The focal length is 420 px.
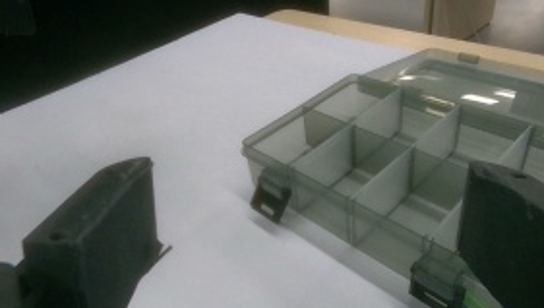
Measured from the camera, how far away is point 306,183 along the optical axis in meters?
0.258

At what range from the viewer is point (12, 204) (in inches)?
13.52

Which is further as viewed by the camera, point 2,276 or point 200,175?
point 200,175

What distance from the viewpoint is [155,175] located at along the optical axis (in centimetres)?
35.1

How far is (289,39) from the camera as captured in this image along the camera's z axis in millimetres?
549

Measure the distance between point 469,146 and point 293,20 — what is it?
0.426 meters

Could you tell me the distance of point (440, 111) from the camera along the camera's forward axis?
1.030 feet

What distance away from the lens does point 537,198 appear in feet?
0.251

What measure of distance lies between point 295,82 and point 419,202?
21.4 centimetres

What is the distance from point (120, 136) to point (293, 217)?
0.212 m

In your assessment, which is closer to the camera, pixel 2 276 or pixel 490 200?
pixel 2 276

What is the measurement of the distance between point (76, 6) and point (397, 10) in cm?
196.6

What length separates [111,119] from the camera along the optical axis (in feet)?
1.441

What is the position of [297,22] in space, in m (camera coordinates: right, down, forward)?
(0.040, -0.207, 0.662)

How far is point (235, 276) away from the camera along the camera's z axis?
0.257 meters

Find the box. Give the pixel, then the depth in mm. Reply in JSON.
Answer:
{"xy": [423, 161], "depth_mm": 266}

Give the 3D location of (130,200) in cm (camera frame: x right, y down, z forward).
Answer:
(-2.6, 0.9, 7.9)

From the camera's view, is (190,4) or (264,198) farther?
(190,4)
